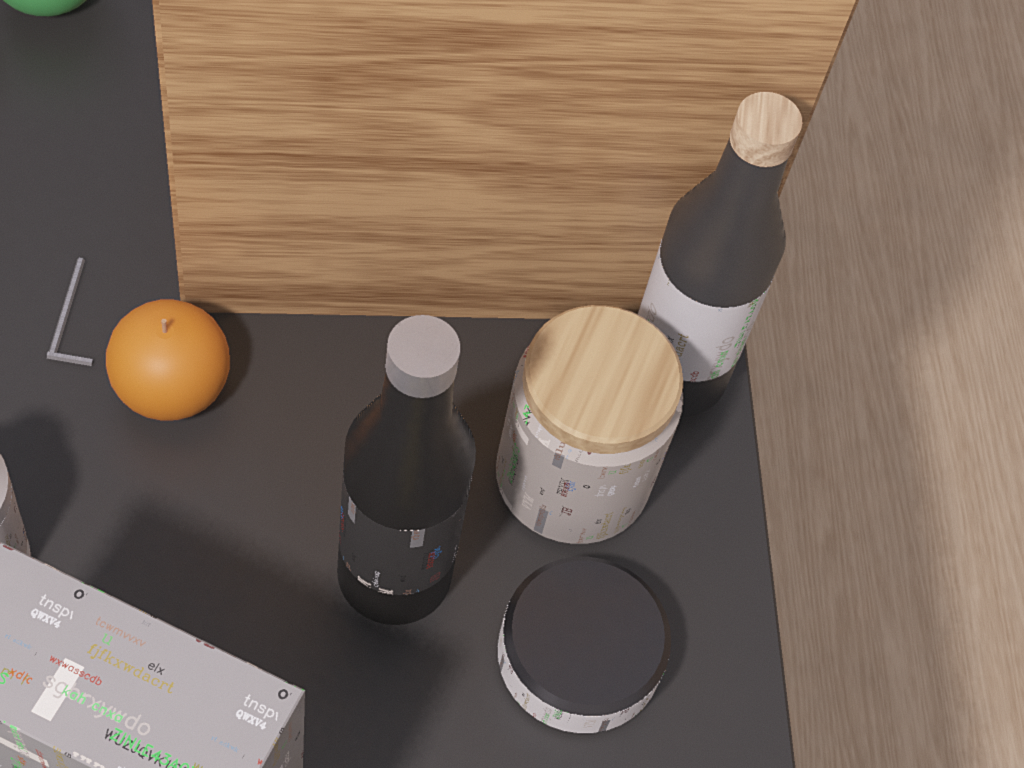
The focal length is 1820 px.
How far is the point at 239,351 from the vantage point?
1003 mm

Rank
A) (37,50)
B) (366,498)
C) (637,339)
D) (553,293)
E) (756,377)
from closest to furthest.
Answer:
1. (366,498)
2. (637,339)
3. (553,293)
4. (37,50)
5. (756,377)

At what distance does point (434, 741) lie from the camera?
2.970ft

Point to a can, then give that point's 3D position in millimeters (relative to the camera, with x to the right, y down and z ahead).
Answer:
[583,644], at (36, 129, 902)

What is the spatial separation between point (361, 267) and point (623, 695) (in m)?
0.270

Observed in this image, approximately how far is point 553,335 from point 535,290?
0.119 m

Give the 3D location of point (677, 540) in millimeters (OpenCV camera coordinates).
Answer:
(89, 84, 975)

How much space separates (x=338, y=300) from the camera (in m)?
1.008

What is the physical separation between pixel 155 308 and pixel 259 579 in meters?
0.151

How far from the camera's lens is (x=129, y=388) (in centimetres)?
93.8

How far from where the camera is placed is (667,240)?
907mm

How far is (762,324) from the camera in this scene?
6.024 ft

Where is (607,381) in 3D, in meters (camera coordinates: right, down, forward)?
(0.046, -0.001, 0.884)

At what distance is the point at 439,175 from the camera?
2.987 ft

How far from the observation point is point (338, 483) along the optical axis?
0.970m

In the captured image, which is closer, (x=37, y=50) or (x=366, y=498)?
(x=366, y=498)

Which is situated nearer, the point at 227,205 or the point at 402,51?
the point at 402,51

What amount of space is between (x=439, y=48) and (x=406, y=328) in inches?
5.88
